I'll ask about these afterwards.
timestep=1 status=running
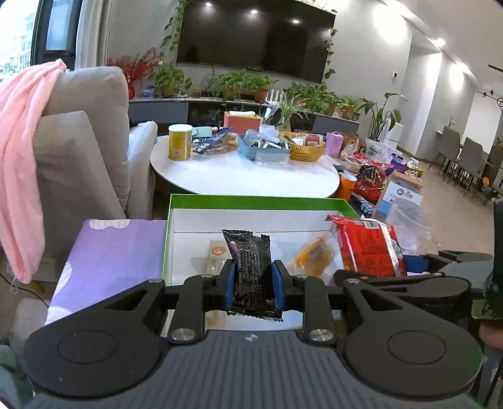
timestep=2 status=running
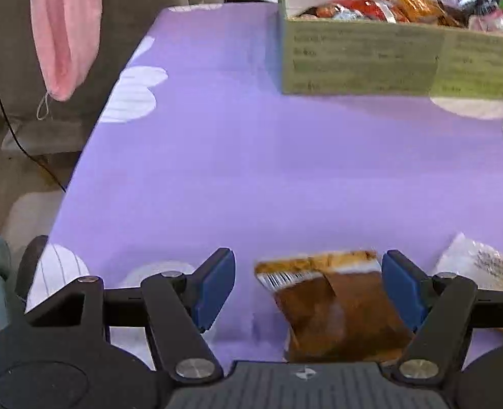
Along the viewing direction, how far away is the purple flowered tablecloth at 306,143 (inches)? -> 10.5 inches
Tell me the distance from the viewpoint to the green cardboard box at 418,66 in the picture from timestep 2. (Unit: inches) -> 11.0 inches
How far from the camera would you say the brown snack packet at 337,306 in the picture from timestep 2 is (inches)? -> 6.0 inches
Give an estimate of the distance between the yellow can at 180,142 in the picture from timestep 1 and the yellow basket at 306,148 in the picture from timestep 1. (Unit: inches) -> 19.2 inches
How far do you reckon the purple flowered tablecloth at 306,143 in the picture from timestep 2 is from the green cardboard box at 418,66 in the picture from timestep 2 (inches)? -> 4.8 inches
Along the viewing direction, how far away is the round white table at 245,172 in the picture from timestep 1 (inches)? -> 30.6 inches
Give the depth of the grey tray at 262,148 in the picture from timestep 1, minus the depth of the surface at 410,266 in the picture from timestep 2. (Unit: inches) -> 28.1 inches
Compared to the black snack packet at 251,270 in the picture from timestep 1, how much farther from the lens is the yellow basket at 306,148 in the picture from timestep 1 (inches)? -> 30.3 inches
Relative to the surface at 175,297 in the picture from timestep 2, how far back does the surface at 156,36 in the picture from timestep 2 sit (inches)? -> 12.0 inches
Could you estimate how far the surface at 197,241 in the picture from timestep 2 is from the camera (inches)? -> 8.5 inches
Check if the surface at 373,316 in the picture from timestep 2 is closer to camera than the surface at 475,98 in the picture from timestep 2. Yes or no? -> yes
